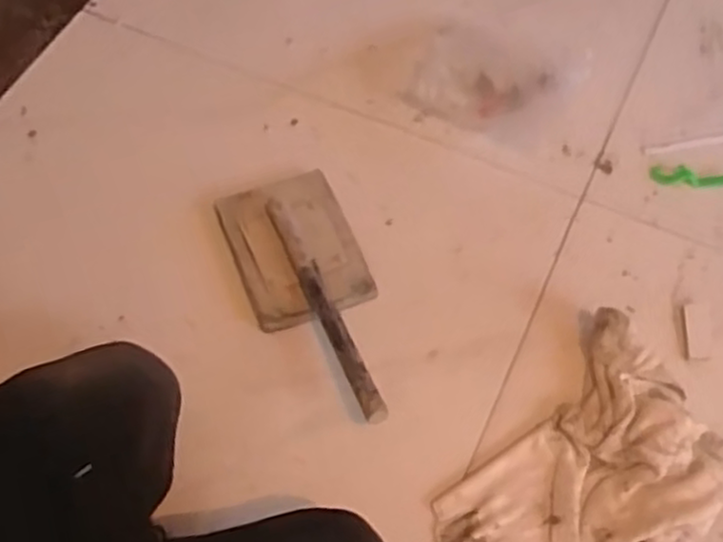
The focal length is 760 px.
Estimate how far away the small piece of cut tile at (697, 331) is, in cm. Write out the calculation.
Endpoints: (693, 301), (698, 361)
Actual size ≈ 7.7 cm
Size in pixels = √((698 - 693)² + (361 - 301)²) = 60 px
Distance from the camera = focal length · actual size / size in pixels = 760 · 7.7 / 60 = 97.5 cm
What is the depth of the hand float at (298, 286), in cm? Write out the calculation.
Endpoints: (271, 183), (367, 421)
Actual size ≈ 31.3 cm
Size in pixels = √((367 - 271)² + (421 - 183)²) = 257 px
Distance from the camera = focal length · actual size / size in pixels = 760 · 31.3 / 257 = 92.6 cm
